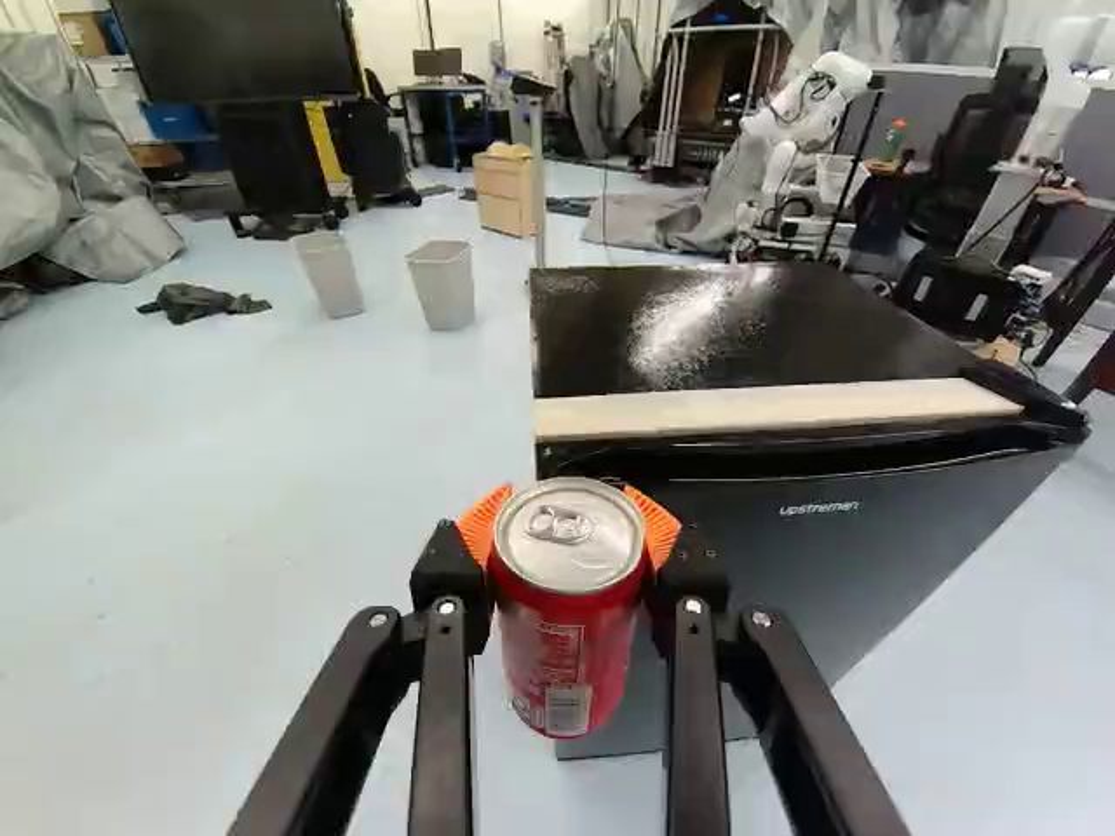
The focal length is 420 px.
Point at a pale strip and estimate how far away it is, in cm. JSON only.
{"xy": [767, 410], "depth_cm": 35.8}
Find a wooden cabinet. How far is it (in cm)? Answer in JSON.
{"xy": [507, 195], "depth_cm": 335.2}
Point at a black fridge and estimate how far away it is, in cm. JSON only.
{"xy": [812, 566], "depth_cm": 42.0}
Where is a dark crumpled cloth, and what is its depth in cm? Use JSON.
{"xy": [206, 302], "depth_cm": 229.2}
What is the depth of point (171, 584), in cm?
106.4
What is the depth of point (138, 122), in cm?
340.6
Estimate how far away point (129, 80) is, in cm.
320.5
